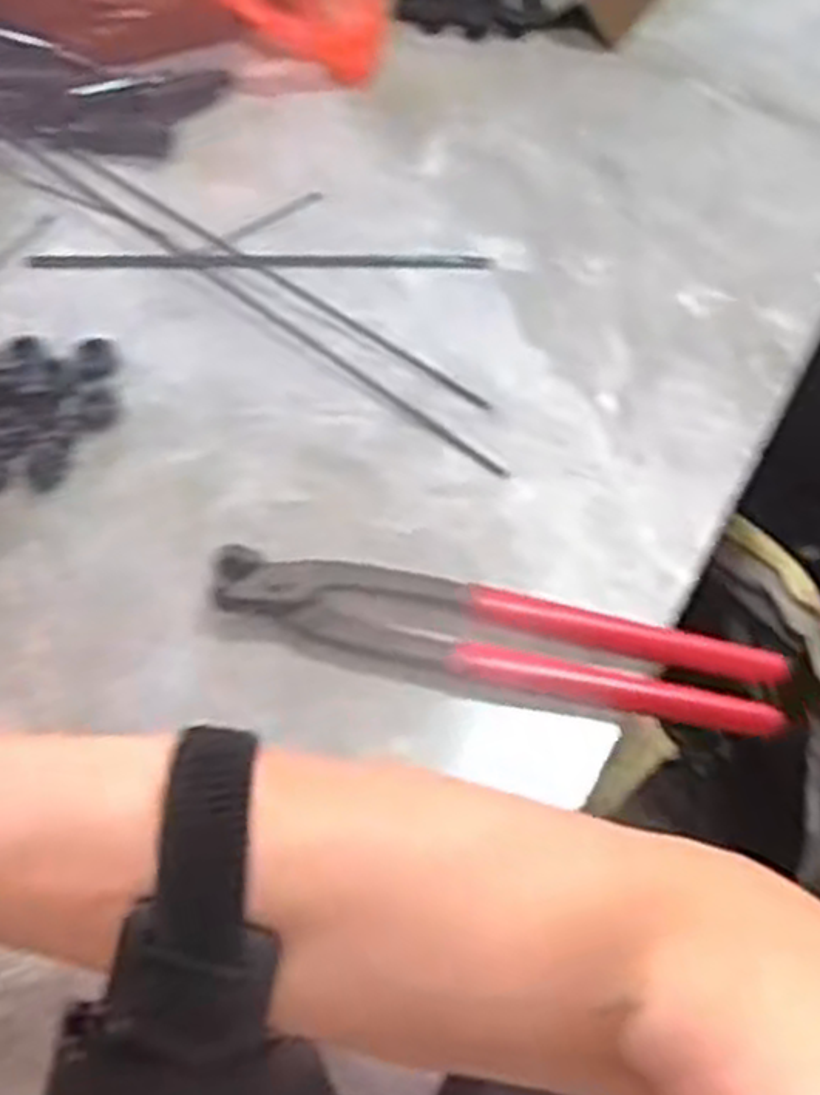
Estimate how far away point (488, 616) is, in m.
0.404
